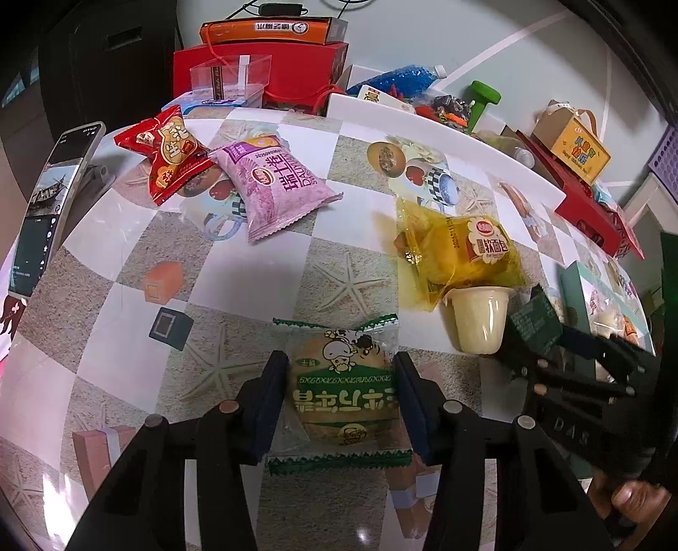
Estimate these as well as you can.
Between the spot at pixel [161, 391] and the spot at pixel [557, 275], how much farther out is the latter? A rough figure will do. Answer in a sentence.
Subtracting the depth of the spot at pixel [161, 391] from that of the spot at pixel [557, 275] gives 12 cm.
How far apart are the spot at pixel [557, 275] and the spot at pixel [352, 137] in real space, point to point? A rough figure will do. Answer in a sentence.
The 3D distance between the spot at pixel [557, 275] and the spot at pixel [352, 137] comes to 27 cm.
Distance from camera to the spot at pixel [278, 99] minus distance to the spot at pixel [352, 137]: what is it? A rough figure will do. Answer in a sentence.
Depth-wise, the spot at pixel [278, 99] exceeds the spot at pixel [352, 137] by 11 cm.
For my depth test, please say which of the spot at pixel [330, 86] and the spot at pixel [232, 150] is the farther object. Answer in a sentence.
Of the spot at pixel [330, 86] and the spot at pixel [232, 150], the one farther from the camera is the spot at pixel [330, 86].
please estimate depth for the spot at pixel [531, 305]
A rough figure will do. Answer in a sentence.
The distance between the lens and the spot at pixel [531, 305] is 15 cm.
